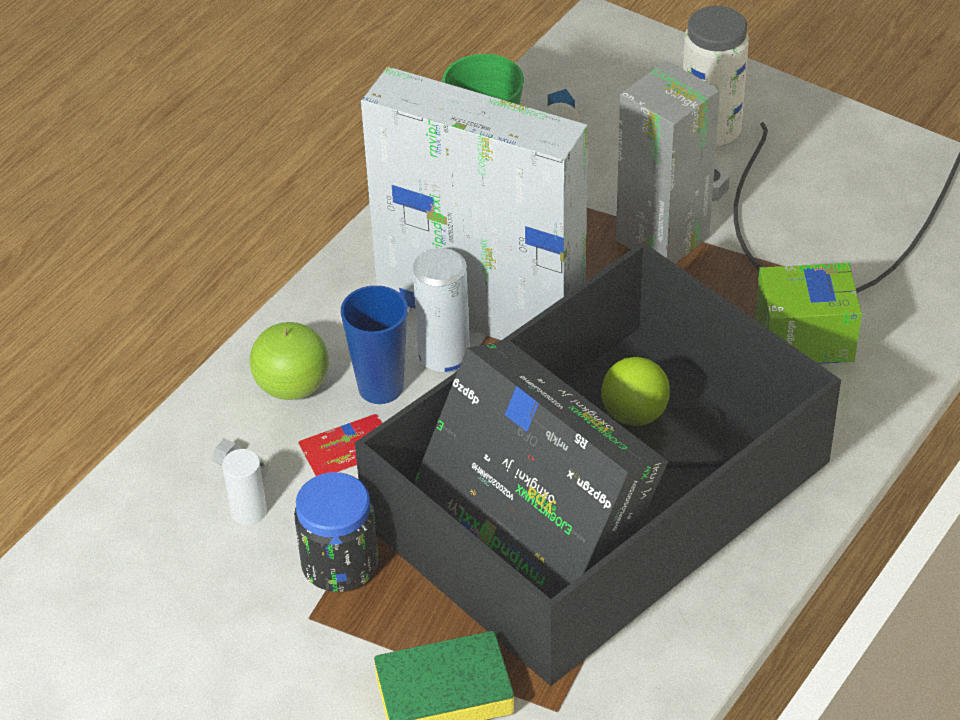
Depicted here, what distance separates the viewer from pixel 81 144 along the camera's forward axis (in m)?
3.501

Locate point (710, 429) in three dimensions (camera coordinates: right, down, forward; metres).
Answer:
(0.228, 0.069, 2.161)

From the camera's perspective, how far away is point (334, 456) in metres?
2.166

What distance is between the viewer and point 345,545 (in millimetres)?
1995

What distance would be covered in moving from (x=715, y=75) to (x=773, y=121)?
0.140 meters

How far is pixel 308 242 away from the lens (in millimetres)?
3335

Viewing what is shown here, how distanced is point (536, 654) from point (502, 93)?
0.763m

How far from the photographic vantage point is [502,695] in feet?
6.336

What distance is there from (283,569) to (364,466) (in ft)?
0.442

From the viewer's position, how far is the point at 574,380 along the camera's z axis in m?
2.221

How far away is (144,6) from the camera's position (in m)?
3.738

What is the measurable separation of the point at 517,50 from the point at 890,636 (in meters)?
2.346

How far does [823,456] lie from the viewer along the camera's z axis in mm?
2125

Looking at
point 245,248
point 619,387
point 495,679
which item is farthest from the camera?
point 245,248

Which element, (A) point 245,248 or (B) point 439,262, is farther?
(A) point 245,248

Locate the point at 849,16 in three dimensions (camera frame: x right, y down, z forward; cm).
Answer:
(62.0, -57.7, 367.2)

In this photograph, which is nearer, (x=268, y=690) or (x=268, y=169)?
(x=268, y=690)
